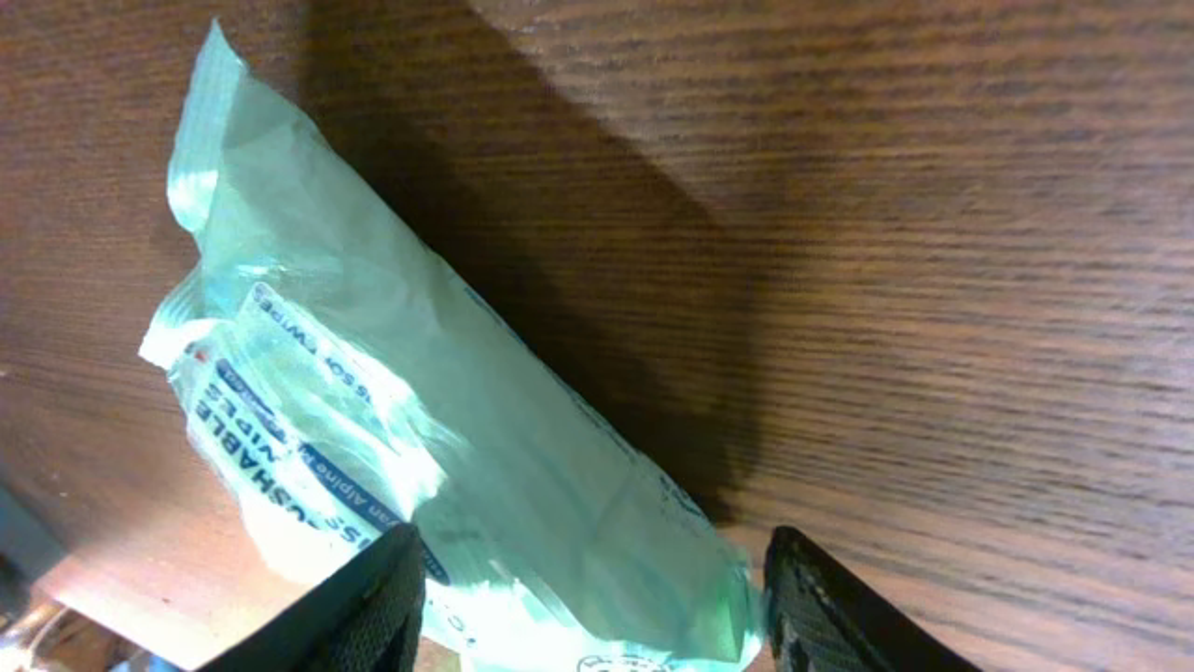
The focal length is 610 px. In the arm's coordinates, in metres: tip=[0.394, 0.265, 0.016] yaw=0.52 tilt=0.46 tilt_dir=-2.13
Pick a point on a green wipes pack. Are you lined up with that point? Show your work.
Green wipes pack: at (379, 411)
Spot straight below the gripper: (590, 556)
Error right in the image ~ -0.032 m
Error up in the image ~ 0.022 m
Image right, in the arm's axes = (cos(yaw), sin(yaw)) = (cos(0.52), sin(0.52)) = (0.868, 0.497)
Image up, in the arm's axes = (-sin(yaw), cos(yaw)) = (-0.497, 0.868)
Move = error right * image right + error up * image up = -0.032 * (0.868, 0.497) + 0.022 * (-0.497, 0.868) = (-0.039, 0.003) m
Goal = tip + move = (0.394, 0.265) + (-0.039, 0.003) = (0.355, 0.268) m
Distance to move = sqrt((-0.039)**2 + 0.003**2) = 0.039 m
Lined up (within 0.02 m)? 0.039 >= 0.02, so no
